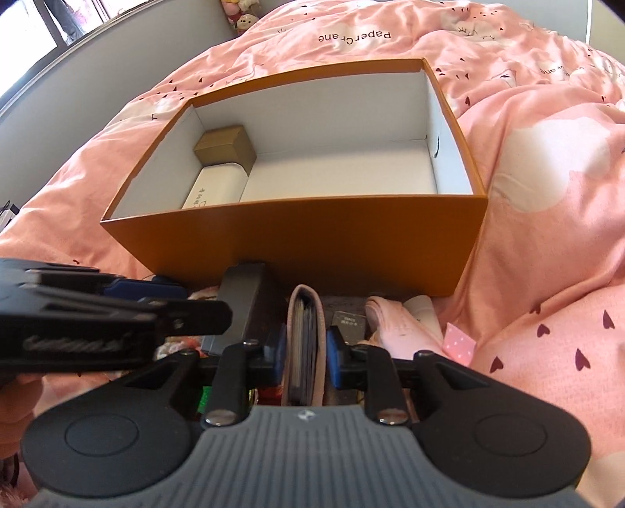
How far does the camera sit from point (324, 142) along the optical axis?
1.187 feet

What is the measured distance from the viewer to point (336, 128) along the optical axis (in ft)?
1.112

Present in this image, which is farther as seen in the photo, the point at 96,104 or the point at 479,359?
the point at 96,104

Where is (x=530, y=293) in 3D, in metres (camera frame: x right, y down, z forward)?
(0.163, 0.022, 0.168)

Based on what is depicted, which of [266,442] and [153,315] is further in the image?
[153,315]

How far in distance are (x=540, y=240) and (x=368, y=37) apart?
60.8 centimetres

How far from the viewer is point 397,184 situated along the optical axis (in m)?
0.302

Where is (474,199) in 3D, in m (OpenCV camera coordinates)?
(0.089, -0.034, 0.136)

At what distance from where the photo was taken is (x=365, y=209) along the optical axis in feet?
0.520

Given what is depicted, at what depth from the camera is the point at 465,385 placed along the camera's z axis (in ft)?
0.228

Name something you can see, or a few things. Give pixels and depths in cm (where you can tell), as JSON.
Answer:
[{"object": "pink dotted scrap", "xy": [459, 344]}, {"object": "pink wallet", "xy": [305, 312], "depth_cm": 14.0}, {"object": "rumpled quilt", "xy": [547, 195], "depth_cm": 16.3}, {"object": "grey wall", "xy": [116, 58], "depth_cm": 105.3}, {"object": "small dark pack", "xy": [347, 324]}]

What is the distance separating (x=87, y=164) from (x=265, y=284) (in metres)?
0.369

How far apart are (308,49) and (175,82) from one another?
35.6 centimetres

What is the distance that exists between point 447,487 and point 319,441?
0.026 metres

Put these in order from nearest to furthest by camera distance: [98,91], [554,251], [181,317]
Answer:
[181,317] < [554,251] < [98,91]

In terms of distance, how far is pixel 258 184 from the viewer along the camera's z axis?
1.183ft

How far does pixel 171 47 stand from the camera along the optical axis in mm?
1333

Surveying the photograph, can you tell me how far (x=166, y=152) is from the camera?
0.990 feet
